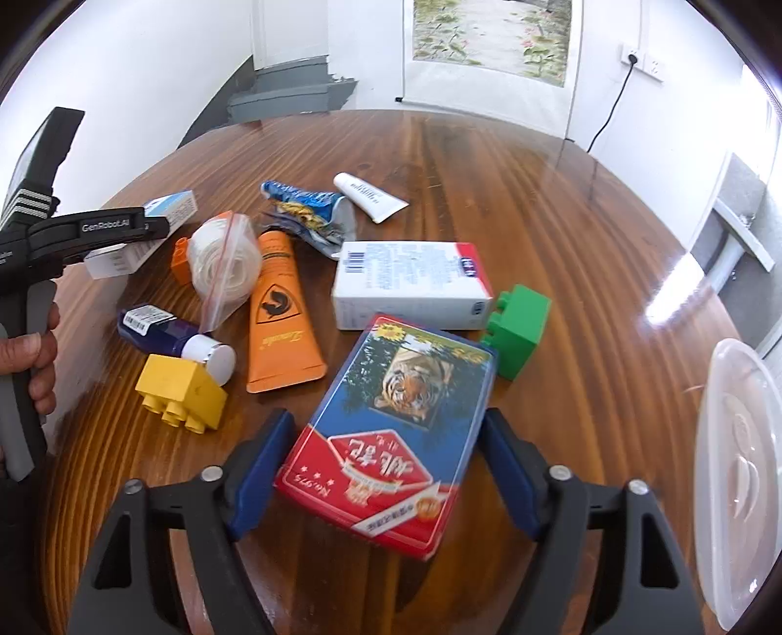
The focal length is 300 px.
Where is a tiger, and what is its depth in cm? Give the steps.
Pixel: (416, 380)
Opposite edges: (385, 374), (440, 396)
Apparent size = sqrt((440 - 385)^2 + (396 - 374)^2) = 59 px
Real size ≈ 2.3 cm
Distance = focal length * real size / apparent size = 300 * 2.3 / 59 = 11.7 cm
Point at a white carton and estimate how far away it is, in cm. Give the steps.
Pixel: (435, 285)
Opposite edges: (334, 285), (489, 285)
Apparent size = 489 - 334 = 155 px
Real size ≈ 7.5 cm
Distance = focal length * real size / apparent size = 300 * 7.5 / 155 = 14.5 cm
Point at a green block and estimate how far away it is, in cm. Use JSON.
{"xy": [514, 329], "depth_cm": 11.7}
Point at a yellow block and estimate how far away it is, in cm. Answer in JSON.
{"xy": [177, 389], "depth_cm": 9.7}
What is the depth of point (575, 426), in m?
0.12
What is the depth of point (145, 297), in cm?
17.5
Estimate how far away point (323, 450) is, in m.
0.10
